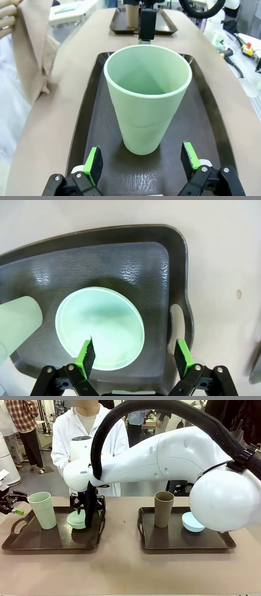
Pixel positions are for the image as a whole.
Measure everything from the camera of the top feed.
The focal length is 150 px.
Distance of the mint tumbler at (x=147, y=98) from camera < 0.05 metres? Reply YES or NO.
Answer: NO
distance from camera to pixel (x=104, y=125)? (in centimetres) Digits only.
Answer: 28.6
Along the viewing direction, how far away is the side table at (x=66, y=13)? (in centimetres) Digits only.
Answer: 95.8
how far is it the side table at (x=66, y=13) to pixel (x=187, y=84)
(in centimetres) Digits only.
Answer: 120.5
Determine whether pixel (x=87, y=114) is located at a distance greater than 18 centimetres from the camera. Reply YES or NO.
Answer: YES
